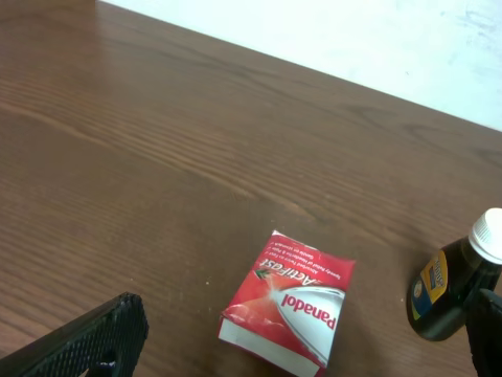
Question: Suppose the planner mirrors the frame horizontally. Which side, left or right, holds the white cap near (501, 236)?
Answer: left

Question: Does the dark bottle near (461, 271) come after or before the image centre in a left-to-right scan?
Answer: after

